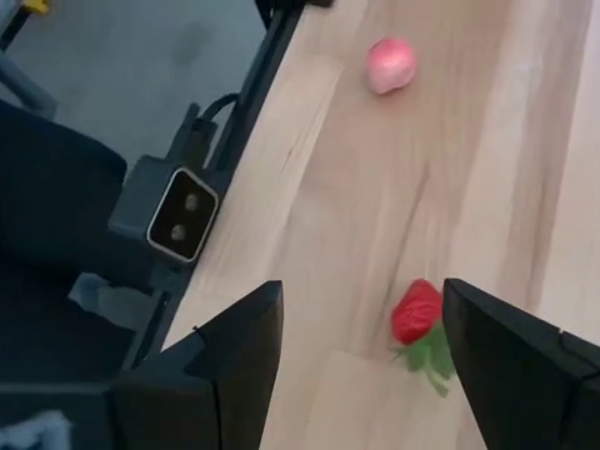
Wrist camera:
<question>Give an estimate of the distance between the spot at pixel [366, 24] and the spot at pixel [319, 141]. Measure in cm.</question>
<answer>~9.5 centimeters</answer>
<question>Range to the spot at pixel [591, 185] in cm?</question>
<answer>The depth is 20.5 centimeters.</answer>
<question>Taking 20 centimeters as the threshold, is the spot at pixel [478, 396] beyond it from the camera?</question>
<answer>No</answer>
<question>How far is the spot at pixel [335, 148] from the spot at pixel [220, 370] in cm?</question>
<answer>They're about 20.2 centimeters apart.</answer>
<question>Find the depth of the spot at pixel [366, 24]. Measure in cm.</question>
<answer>Depth: 27.4 centimeters.</answer>
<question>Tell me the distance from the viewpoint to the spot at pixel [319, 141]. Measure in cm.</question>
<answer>The depth is 25.2 centimeters.</answer>
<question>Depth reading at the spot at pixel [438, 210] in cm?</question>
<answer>It's 22.0 centimeters away.</answer>
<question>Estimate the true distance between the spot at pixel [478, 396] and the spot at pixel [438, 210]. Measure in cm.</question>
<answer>They're about 14.9 centimeters apart.</answer>
